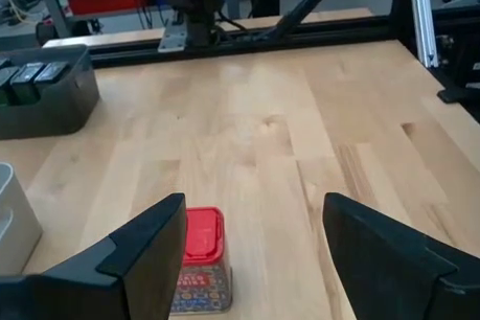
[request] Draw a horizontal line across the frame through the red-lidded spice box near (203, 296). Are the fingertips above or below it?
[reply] In the frame, the fingertips are above the red-lidded spice box near (203, 296).
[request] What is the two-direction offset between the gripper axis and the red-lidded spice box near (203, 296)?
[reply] That's 2.4 cm left and 13.5 cm down.
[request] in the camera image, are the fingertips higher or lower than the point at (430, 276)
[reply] In the camera image, the fingertips appear higher than the point at (430, 276).
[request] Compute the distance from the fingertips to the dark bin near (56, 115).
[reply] 44.0 cm in a straight line.
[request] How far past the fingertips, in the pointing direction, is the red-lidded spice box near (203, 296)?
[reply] 10.9 cm or so.
